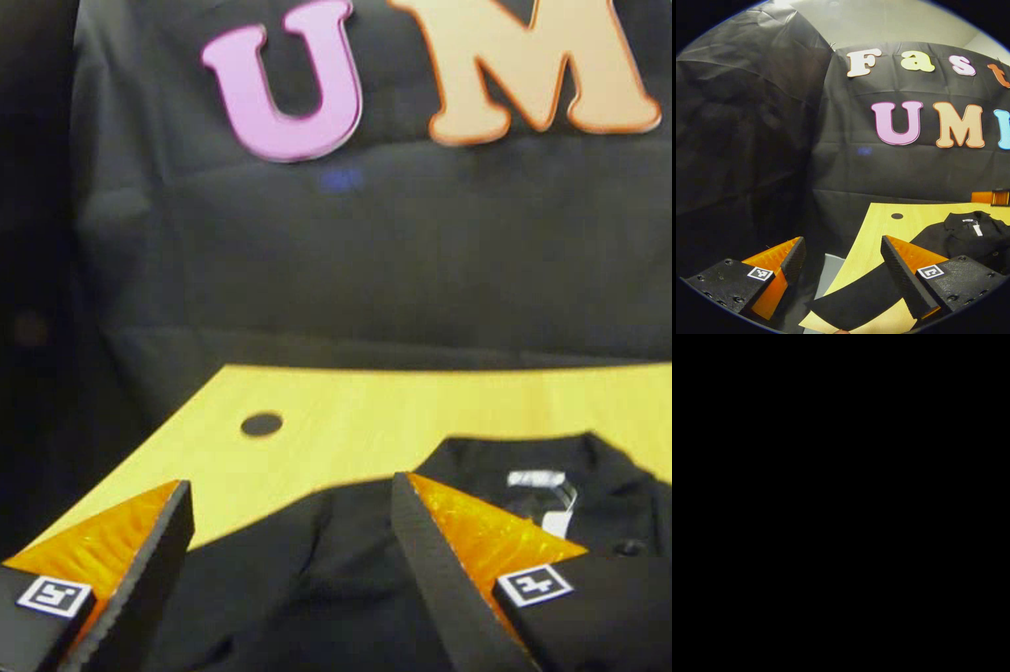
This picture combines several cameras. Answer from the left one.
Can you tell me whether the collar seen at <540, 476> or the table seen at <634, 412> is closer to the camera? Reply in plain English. In this photo, of the collar seen at <540, 476> and the table seen at <634, 412>, the one closer to the camera is the collar.
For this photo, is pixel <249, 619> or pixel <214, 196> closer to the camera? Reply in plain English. The nearer to the camera, of pixel <249, 619> and pixel <214, 196>, is pixel <249, 619>.
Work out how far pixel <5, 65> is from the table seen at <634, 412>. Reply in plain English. distance from pixel <5, 65> to the table seen at <634, 412> is roughly 1.279 metres
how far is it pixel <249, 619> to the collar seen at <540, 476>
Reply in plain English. A string stretched from pixel <249, 619> to the collar seen at <540, 476> would measure 0.285 metres.
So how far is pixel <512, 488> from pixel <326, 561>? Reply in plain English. The straight-line distance between pixel <512, 488> and pixel <326, 561> is 0.181 metres.
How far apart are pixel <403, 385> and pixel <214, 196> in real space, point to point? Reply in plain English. Pixel <403, 385> and pixel <214, 196> sit about 0.493 metres from each other.
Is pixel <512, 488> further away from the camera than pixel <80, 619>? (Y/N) Y
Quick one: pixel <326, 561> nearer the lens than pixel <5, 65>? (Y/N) Y
